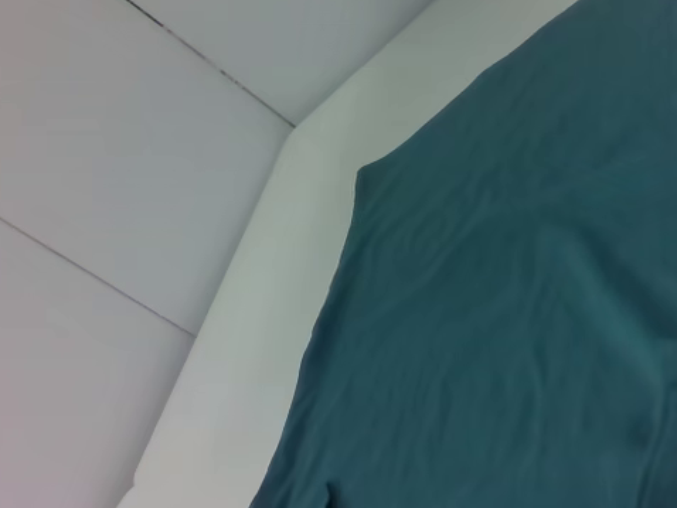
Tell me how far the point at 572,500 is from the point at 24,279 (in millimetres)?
789

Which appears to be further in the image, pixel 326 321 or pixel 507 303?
pixel 326 321

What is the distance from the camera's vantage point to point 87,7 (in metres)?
1.173

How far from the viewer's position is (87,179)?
110.0cm

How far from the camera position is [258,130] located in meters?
1.287

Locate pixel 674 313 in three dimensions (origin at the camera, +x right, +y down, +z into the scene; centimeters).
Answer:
(15.4, 2.7, 39.1)

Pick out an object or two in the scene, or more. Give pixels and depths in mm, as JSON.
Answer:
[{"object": "floor", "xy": [82, 98], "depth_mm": 1131}]

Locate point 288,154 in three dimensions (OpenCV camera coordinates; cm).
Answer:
(-7.3, -14.5, 124.8)

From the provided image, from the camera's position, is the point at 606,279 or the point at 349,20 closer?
the point at 606,279

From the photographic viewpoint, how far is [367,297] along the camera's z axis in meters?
0.710

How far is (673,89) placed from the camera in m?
0.500

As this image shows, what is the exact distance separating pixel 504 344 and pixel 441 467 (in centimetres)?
7.9

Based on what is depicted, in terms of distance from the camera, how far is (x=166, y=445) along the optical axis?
37.41 inches

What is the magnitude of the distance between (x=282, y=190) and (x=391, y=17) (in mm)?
268

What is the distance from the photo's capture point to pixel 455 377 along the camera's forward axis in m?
0.528

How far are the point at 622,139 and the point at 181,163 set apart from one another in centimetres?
78.0

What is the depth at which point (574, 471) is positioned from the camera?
39.2 centimetres

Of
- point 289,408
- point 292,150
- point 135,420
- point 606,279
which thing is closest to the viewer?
point 606,279
